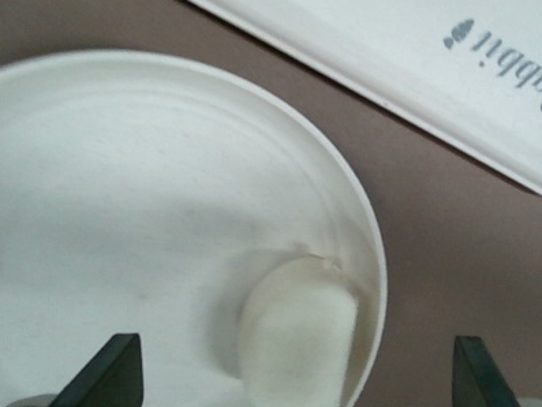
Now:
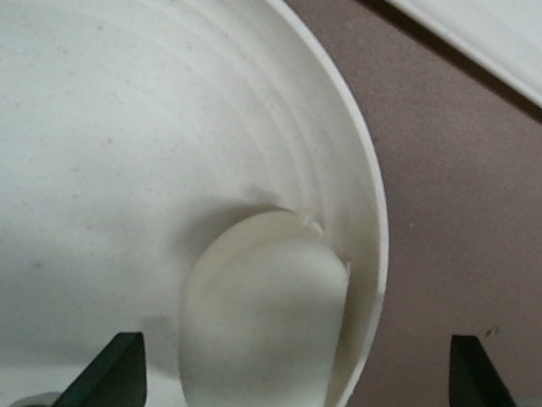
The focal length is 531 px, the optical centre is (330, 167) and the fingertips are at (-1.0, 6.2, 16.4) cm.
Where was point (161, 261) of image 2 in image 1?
[227, 293]
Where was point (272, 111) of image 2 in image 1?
[303, 186]
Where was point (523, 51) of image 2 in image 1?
[492, 132]
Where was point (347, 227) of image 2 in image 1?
[357, 267]
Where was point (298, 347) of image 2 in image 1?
[322, 355]
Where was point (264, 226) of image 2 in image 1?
[297, 267]
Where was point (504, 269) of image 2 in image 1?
[486, 296]
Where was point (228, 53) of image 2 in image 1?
[272, 149]
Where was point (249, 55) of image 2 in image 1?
[286, 150]
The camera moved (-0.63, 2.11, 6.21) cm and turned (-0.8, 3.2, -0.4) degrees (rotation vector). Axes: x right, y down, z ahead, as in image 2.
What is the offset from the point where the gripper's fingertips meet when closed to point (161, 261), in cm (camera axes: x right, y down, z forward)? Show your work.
Same point in image 1: (227, 293)
Lens distortion: small
Corrected for the turn = (227, 293) rotated by (0.8, -3.2, 0.4) degrees = (195, 286)
Disparity in x = 195 - 161 = 34 px
Pixels from centre = 195 - 330 = -135 px
Depth = (focal length * move right - pixels from centre * move ahead) / disparity = (531 * (-0.63) - (-135) * 6.21) / 34 = (-334.53 - (-838.35)) / 34 = 503.82 / 34 = 14.8 cm
Right of the camera = (x - centre x) * depth / focal length = (161 - 330) * 14.8 / 531 = -4.7 cm
Down from the camera = (y - centre y) * depth / focal length = (261 - 167) * 14.8 / 531 = 2.6 cm
From the fingertips = (right, down, depth) - fingertips = (-4.7, 2.6, 14.8) - (-1.0, 6.2, 16.4) = (-3.7, -3.6, -1.6) cm
Is that point where the fingertips would close? no
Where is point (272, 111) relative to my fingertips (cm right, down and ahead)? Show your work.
Same point in image 1: (303, 186)
Lens distortion: small
Corrected for the turn = (303, 186) rotated by (0.8, -3.2, 0.4) degrees = (273, 178)
Disparity in y = 178 - 111 = 67 px
Pixels from centre = 178 - 167 = 11 px
Depth = (focal length * move down - pixels from centre * move ahead) / disparity = (531 * 2.11 - 11 * 6.21) / 67 = (1120.41 - 68.31) / 67 = 1052.1 / 67 = 15.7 cm
Right of the camera = (x - centre x) * depth / focal length = (272 - 330) * 15.7 / 531 = -1.7 cm
Down from the camera = (y - centre y) * depth / focal length = (111 - 167) * 15.7 / 531 = -1.7 cm
From the fingertips = (right, down, depth) - fingertips = (-1.7, -1.7, 15.7) - (-1.0, 6.2, 16.4) = (-0.7, -7.9, -0.7) cm
Is that point where the fingertips would close? no
